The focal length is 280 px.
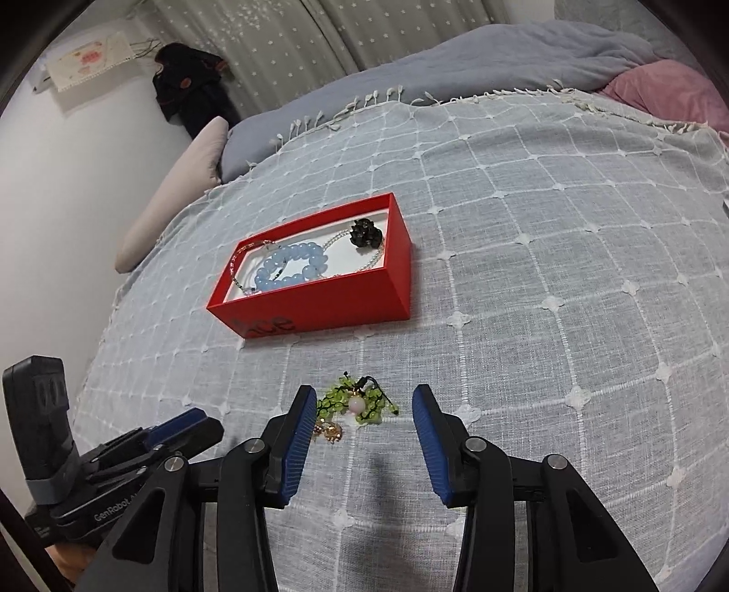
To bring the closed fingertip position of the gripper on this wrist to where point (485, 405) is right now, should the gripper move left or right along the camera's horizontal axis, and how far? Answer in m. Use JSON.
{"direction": "right", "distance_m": 0.071}

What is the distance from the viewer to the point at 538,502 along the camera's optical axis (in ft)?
0.192

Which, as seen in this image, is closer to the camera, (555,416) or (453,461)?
(453,461)

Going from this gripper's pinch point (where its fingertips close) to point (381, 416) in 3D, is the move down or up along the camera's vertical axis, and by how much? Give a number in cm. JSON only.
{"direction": "down", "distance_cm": 2.7}

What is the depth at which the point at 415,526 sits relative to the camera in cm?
13.0

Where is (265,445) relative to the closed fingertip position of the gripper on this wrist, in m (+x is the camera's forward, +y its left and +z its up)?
(-0.051, 0.033, -0.002)

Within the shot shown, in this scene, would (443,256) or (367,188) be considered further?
(367,188)

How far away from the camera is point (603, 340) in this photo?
0.451 feet

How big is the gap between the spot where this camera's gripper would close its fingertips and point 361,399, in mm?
54

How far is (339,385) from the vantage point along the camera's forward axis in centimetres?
20.6

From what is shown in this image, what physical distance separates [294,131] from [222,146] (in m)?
0.379

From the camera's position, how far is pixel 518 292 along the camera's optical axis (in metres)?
0.185

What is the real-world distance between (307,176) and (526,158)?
37.4cm

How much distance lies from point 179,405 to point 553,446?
35.9 cm

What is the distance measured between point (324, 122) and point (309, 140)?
5.8cm

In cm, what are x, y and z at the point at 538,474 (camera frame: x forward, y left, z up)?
(6.5, -5.3, -4.7)

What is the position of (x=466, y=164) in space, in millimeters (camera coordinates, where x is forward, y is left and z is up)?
(298, -126, 197)

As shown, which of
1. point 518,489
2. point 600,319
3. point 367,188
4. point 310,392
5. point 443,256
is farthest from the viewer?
point 367,188

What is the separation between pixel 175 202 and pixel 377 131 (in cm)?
67.4

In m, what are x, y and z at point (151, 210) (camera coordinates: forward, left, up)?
(0.714, 0.750, 0.389)

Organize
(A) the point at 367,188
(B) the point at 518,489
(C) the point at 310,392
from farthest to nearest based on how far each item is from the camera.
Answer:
(A) the point at 367,188, (C) the point at 310,392, (B) the point at 518,489

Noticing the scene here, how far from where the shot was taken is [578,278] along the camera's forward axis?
0.168m

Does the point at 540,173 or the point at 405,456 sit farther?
the point at 540,173

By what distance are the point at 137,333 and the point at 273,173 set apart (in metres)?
0.473

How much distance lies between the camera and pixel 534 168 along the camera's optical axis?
0.247m

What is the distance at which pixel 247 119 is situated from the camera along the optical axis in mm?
841

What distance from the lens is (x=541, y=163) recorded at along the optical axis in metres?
0.246
